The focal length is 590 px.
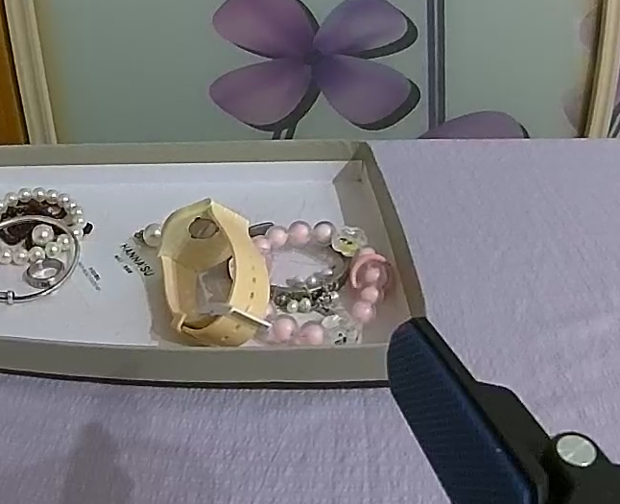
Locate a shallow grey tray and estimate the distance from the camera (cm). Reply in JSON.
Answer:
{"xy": [106, 356], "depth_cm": 23.1}

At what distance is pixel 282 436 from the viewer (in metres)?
0.23

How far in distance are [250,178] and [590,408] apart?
0.26 m

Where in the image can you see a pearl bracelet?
[36,222]

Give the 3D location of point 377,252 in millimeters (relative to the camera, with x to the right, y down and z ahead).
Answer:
(37, 1, 320)

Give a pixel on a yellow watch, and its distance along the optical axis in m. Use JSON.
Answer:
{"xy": [210, 268], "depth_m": 0.316}

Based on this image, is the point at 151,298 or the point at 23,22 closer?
the point at 151,298

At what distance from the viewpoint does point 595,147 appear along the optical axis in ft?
1.48

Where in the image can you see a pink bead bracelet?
[365,292]

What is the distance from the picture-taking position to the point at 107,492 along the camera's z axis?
0.659 feet

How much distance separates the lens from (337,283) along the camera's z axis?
11.94 inches

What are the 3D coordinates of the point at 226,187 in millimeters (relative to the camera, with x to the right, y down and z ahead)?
(-55, -42, 387)

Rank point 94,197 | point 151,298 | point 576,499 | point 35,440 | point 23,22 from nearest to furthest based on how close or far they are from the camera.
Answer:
point 576,499 → point 35,440 → point 151,298 → point 94,197 → point 23,22

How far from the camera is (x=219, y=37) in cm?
72.0

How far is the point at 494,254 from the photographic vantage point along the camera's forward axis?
335 mm

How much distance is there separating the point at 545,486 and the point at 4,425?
0.717ft

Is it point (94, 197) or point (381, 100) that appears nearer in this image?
point (94, 197)

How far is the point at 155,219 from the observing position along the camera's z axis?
35.4 cm

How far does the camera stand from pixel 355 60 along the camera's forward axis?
75.0 centimetres

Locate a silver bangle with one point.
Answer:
(13, 279)

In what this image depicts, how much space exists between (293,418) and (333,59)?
60.0 centimetres

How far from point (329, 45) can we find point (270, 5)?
94 mm
